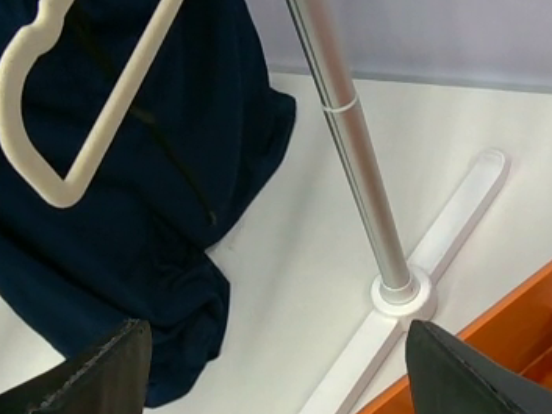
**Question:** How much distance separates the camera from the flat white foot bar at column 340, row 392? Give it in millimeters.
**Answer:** 512

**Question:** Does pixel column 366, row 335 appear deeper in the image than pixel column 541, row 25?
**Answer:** no

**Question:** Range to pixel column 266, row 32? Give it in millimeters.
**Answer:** 822

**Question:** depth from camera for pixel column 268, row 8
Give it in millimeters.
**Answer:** 788

